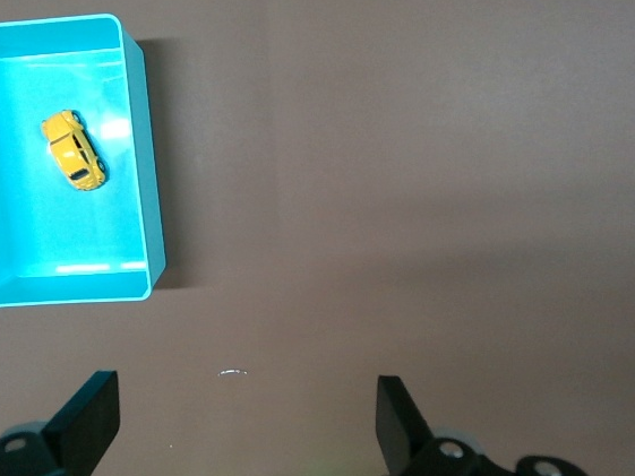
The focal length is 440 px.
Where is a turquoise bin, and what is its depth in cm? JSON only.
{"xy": [32, 240], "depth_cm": 61.8}
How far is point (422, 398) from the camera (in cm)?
64.5
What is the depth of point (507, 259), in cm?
60.4
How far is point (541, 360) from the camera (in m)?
0.629
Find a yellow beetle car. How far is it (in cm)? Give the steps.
Pixel: (80, 164)
Opposite edges: (54, 114), (93, 188)
Span in the image = √((93 - 54)² + (188 - 114)²) = 84 px
Actual span ≈ 10.6 cm
Depth = focal length × actual span / span in the image = 440 × 10.6 / 84 = 55.5 cm
